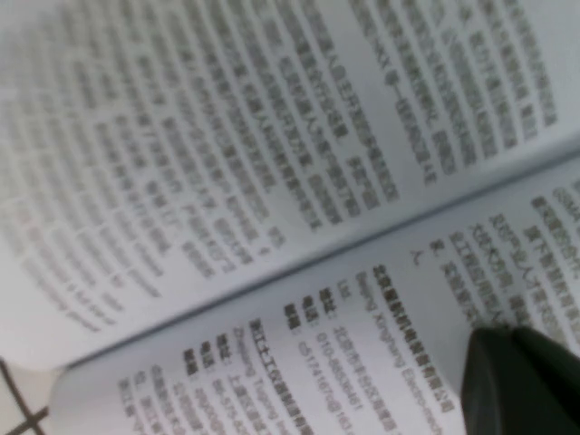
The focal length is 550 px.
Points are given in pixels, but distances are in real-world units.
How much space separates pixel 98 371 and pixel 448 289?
0.305ft

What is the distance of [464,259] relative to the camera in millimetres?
127

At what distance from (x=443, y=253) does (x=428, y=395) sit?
32 mm

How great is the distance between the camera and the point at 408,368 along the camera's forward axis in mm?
126

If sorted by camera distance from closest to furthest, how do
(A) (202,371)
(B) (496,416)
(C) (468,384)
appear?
(B) (496,416)
(C) (468,384)
(A) (202,371)

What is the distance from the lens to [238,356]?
0.134 metres

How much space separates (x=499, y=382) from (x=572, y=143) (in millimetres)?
63

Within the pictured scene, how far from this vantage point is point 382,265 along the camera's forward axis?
0.131 meters

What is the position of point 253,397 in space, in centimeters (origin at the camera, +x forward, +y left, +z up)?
(13.2, 0.8, -4.0)

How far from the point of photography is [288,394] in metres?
0.130

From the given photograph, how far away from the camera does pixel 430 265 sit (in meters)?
0.129

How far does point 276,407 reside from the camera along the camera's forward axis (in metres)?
0.130

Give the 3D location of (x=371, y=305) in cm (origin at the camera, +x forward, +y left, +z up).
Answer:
(12.9, -1.9, -1.8)

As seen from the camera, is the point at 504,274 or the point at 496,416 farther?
the point at 504,274

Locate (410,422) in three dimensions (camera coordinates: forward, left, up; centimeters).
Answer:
(12.4, -2.7, -4.3)

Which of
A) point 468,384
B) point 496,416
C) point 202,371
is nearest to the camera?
point 496,416

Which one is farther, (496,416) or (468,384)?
(468,384)

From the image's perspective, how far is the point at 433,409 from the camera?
124mm

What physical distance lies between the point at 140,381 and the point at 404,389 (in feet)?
0.218

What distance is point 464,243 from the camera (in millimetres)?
128

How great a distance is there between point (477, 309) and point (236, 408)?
0.061 m

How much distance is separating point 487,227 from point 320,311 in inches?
1.71
